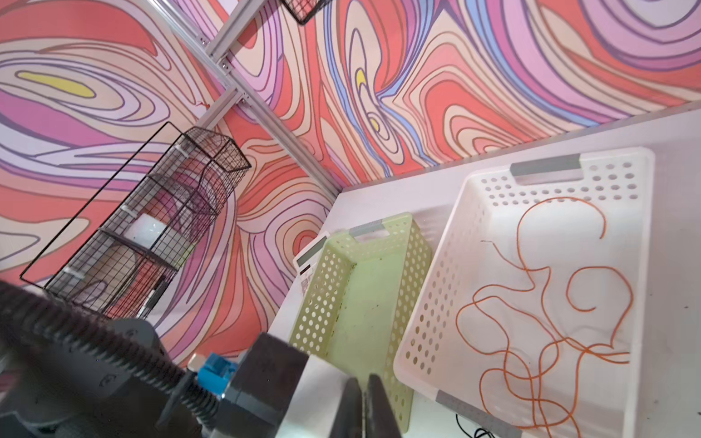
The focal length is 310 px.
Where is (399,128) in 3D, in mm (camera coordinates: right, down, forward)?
(110, -191, 681)

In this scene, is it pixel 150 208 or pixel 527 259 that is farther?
pixel 150 208

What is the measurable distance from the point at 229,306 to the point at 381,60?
0.613m

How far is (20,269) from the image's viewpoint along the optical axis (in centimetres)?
52.4

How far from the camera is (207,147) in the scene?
0.712 metres

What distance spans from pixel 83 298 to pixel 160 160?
10.69 inches

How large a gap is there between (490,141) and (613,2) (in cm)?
25.5

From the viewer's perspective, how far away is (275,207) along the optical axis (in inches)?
32.94

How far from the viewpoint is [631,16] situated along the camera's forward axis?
376 millimetres

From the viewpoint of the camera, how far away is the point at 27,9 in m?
0.554

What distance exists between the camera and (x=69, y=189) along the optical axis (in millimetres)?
572

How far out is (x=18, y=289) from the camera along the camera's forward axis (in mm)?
109

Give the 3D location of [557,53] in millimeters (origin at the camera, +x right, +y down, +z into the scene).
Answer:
(307, -229, 441)

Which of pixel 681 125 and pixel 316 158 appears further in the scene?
pixel 316 158

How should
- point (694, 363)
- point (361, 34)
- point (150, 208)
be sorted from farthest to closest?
1. point (150, 208)
2. point (361, 34)
3. point (694, 363)

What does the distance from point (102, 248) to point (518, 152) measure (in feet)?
2.540

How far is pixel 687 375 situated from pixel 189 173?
0.808m

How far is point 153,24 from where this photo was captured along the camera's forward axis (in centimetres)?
68.2

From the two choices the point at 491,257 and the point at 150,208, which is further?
the point at 150,208

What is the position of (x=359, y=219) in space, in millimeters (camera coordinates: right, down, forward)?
(23, 3, 759)

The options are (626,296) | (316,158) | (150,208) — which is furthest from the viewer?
(316,158)

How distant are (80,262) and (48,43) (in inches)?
14.89

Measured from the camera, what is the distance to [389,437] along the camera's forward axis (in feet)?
0.222
